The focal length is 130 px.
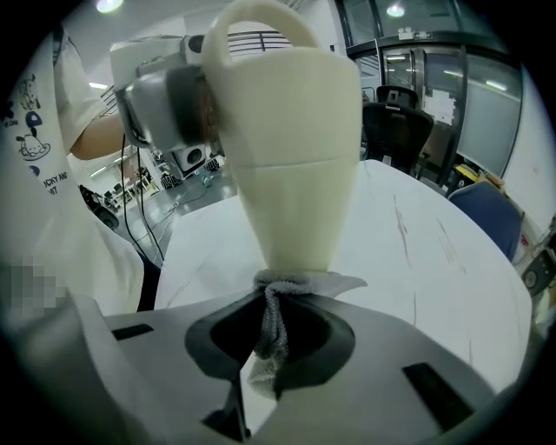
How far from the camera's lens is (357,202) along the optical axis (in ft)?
0.812

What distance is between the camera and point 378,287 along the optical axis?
129 millimetres

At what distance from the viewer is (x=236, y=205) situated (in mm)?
306

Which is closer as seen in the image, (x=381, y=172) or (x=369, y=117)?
(x=381, y=172)

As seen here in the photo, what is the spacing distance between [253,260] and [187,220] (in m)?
0.233

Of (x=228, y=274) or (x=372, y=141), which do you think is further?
(x=372, y=141)

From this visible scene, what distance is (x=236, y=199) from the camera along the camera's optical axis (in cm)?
32.7

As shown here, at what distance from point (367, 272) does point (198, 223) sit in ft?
1.110

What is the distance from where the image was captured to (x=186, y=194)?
2.516m

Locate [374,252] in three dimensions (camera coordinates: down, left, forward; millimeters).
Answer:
(40, -147, 164)

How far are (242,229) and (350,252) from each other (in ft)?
0.615

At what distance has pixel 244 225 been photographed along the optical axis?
0.822 feet

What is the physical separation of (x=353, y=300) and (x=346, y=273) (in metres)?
0.036

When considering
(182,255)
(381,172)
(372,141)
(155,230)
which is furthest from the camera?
(155,230)

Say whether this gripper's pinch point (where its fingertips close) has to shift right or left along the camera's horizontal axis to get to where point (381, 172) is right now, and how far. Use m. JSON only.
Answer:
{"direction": "right", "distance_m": 0.342}

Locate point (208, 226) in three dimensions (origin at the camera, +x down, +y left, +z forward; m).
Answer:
(0.002, 0.147, 0.269)

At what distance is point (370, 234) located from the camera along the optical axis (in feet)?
0.616

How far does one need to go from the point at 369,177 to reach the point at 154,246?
7.946ft

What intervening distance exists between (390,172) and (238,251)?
0.491 m

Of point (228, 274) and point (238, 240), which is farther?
point (238, 240)

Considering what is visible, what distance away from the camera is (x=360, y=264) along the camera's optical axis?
6.19 inches

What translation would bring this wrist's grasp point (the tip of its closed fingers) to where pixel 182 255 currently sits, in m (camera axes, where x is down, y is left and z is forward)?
(0.004, 0.172, 0.114)

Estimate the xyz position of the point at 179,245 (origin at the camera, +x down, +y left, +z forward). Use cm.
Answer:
(4.2, 20.3, 24.0)

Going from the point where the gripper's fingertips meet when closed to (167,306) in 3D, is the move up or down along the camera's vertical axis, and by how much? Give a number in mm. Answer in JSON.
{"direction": "down", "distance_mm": 71}

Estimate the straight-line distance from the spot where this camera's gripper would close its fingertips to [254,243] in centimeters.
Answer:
11.4

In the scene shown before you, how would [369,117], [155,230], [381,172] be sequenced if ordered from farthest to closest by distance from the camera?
[155,230]
[369,117]
[381,172]

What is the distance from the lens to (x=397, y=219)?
194 mm
